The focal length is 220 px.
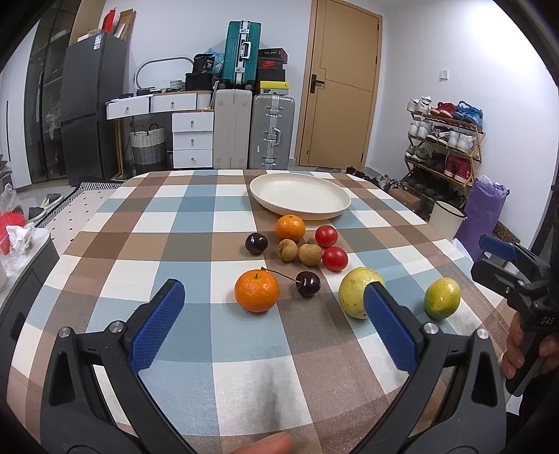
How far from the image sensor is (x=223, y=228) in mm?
313

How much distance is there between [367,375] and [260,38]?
7.931 ft

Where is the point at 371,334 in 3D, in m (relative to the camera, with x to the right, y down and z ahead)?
(0.095, 0.113, 0.170)

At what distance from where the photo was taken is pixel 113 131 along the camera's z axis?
1447 millimetres

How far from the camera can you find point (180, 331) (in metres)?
0.158

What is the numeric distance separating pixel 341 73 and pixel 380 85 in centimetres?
55.7

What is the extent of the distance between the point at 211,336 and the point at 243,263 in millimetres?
106

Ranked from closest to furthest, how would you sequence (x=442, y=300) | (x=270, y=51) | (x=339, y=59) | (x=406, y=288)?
1. (x=442, y=300)
2. (x=406, y=288)
3. (x=270, y=51)
4. (x=339, y=59)

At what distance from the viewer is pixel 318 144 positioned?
7.554 ft

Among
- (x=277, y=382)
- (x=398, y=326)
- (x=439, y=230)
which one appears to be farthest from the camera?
(x=439, y=230)

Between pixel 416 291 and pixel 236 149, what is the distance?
1692 millimetres

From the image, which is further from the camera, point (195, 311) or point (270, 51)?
point (270, 51)

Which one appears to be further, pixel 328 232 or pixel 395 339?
pixel 328 232

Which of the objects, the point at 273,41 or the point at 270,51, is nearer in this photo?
the point at 270,51

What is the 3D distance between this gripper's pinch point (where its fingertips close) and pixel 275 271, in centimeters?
11.4

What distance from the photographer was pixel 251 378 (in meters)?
0.131

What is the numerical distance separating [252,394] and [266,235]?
0.219 meters

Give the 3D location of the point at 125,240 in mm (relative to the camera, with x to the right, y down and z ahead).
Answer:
(-211, 32, 254)

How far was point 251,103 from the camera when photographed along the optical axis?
5.001 ft

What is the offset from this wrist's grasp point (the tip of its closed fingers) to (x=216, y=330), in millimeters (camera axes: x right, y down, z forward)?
(-50, 65, 36)

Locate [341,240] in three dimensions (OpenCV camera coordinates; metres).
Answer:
(0.104, 0.033, 0.317)

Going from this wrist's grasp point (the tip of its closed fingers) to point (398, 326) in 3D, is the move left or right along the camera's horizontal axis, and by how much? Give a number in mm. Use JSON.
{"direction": "right", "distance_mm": 51}

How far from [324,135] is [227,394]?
97.42 inches

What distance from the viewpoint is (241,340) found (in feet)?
0.530

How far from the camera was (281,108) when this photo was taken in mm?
1564

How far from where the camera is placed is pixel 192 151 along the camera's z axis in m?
1.633

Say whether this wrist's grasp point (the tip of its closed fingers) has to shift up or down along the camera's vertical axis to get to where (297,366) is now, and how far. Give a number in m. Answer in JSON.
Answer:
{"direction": "down", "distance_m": 0.085}
